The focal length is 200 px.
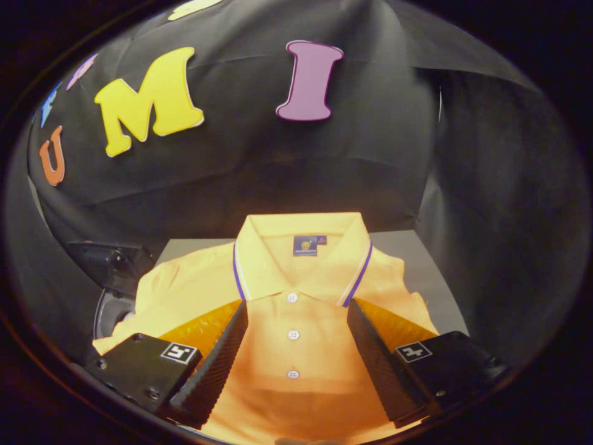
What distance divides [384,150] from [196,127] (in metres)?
0.499

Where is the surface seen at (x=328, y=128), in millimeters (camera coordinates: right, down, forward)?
(85, -292, 477)

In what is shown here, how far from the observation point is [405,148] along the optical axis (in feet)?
1.400

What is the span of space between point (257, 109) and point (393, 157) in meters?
0.379

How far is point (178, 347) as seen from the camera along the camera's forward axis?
0.206ft

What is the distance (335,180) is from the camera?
57.7cm

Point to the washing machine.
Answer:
(109,290)

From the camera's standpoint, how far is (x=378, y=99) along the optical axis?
37.0cm

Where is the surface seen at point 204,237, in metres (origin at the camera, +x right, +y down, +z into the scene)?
(-0.344, 0.061, 0.684)

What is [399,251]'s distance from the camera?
22.7cm

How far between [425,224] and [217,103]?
682mm

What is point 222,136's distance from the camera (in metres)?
0.446

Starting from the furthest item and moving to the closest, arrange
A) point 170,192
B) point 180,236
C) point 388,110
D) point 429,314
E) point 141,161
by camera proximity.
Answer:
point 180,236
point 170,192
point 141,161
point 388,110
point 429,314

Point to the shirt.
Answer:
[295,290]

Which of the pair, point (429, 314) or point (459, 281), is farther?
point (459, 281)

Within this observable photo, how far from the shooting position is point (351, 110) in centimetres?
42.4

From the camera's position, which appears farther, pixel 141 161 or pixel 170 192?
pixel 170 192

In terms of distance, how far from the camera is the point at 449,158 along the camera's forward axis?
0.369m

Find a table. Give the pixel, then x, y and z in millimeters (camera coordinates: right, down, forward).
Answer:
(430, 278), at (156, 74, 183)

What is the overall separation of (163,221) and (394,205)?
2.547 ft
